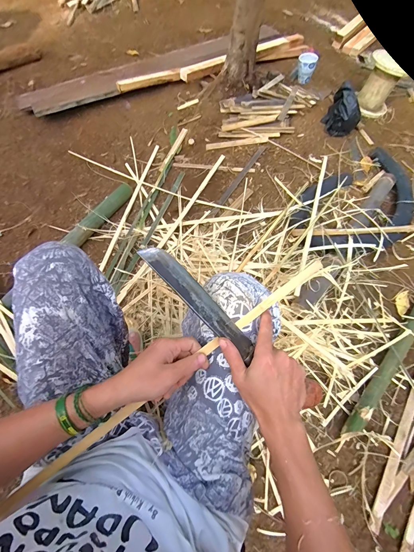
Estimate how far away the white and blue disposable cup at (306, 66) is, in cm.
134.3
